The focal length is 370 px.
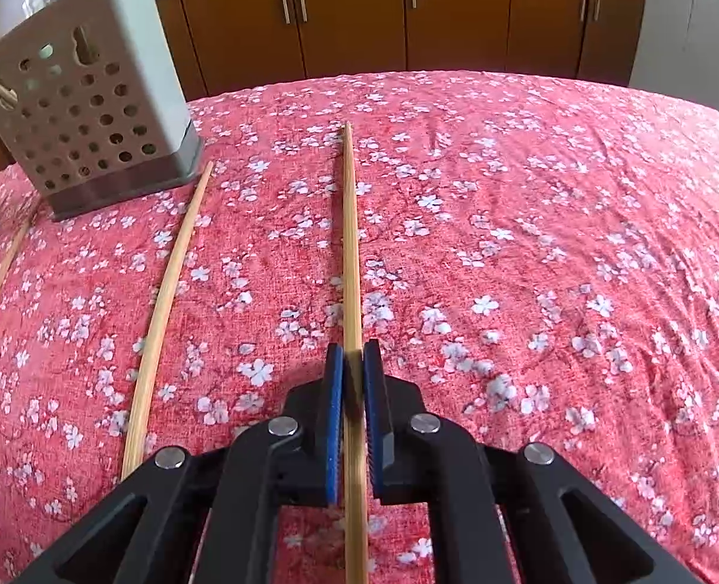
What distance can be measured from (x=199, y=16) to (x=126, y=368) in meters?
1.305

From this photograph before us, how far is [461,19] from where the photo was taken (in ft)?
3.373

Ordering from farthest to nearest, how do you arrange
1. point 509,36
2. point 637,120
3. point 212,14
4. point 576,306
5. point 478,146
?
point 509,36 → point 212,14 → point 637,120 → point 478,146 → point 576,306

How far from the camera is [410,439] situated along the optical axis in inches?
2.85

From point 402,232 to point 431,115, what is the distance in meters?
0.121

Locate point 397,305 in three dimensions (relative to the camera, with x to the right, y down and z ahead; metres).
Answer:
(0.015, 0.005, 0.147)

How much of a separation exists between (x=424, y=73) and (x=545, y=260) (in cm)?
22.8

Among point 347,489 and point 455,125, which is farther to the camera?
point 455,125

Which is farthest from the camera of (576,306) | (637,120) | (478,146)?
(637,120)

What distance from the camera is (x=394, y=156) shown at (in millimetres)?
208

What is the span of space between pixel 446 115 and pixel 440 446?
9.26 inches

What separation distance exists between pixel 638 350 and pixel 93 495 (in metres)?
0.232

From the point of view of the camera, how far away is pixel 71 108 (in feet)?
0.473

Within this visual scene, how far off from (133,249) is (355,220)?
12.6 cm

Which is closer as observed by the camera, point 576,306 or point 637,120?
point 576,306

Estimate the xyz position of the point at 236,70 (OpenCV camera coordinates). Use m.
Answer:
(-0.447, -0.792, 1.101)

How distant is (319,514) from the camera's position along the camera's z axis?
10.2cm

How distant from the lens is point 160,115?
6.73 inches

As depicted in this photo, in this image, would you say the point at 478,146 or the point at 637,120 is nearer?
the point at 478,146

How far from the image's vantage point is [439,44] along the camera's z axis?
111.0 centimetres

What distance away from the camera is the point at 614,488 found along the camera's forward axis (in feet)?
0.305

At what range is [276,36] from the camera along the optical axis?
40.20 inches

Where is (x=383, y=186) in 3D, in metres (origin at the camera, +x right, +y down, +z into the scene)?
(0.013, -0.056, 0.192)
